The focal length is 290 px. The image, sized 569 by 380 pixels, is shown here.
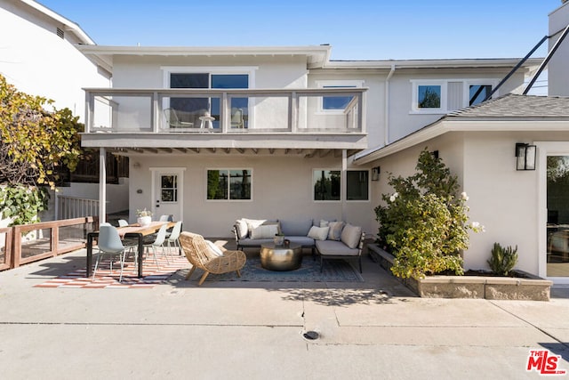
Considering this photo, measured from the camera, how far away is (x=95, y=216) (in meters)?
7.65

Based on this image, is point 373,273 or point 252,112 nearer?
point 373,273

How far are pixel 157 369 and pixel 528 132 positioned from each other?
20.5 feet

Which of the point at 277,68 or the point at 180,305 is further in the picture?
the point at 277,68

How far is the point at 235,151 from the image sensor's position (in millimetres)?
8305

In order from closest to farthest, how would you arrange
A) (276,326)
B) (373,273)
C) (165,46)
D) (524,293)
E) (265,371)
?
(265,371) < (276,326) < (524,293) < (373,273) < (165,46)

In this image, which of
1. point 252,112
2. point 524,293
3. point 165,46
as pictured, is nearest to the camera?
point 524,293

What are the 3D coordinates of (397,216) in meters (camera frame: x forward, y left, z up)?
(4.75, -1.88, -0.44)

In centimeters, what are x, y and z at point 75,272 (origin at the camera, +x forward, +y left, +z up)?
(552, 403, -159)

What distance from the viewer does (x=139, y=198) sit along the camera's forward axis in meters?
9.34

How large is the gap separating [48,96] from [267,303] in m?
12.7

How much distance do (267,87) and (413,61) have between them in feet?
16.5

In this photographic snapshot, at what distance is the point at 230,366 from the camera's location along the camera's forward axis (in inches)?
105

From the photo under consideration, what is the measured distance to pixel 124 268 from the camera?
5.89 meters

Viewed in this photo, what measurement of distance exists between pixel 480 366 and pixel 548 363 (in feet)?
2.25

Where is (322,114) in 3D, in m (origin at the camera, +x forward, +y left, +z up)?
(7.59, -1.00, 2.00)

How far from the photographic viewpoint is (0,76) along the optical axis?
22.2 ft

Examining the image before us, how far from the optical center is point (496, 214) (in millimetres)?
4855

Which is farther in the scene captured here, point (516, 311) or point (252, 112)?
point (252, 112)

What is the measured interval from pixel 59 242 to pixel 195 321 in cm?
528

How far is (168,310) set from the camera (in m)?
3.89

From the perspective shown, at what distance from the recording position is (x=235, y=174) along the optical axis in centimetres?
953

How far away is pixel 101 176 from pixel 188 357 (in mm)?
5810
